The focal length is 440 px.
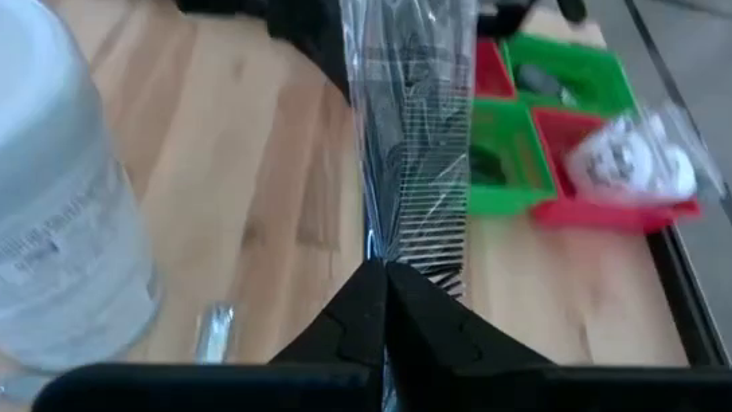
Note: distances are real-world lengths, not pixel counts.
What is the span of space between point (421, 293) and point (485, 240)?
348mm

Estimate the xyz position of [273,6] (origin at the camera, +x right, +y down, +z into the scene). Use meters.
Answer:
(-0.042, -0.090, 0.193)

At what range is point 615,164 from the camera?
424 millimetres

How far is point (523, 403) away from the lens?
0.134 feet

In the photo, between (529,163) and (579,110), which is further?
(579,110)

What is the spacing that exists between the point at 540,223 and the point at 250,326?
297 mm

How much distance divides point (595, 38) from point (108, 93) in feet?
2.18

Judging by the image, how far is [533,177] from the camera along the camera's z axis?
419mm

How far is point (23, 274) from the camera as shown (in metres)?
0.17

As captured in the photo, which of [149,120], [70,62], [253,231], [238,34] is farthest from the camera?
[238,34]

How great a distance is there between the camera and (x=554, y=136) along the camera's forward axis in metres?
0.47

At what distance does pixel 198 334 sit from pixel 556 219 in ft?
1.12

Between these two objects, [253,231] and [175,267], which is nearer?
[175,267]

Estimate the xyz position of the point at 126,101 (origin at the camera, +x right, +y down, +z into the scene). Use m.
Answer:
(-0.228, -0.100, 0.400)

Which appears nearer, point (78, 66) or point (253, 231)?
point (78, 66)

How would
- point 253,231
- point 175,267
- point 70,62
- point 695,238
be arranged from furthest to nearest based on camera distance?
point 695,238 → point 253,231 → point 175,267 → point 70,62

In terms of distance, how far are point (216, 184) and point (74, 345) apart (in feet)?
0.57

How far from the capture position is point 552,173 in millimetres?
402

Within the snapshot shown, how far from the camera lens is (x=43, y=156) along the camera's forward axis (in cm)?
14.0

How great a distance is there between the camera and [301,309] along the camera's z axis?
1.108ft

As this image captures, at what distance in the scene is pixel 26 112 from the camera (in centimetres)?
13.3

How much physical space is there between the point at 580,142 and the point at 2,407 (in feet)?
1.77

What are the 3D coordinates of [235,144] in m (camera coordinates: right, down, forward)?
(-0.123, -0.058, 0.405)
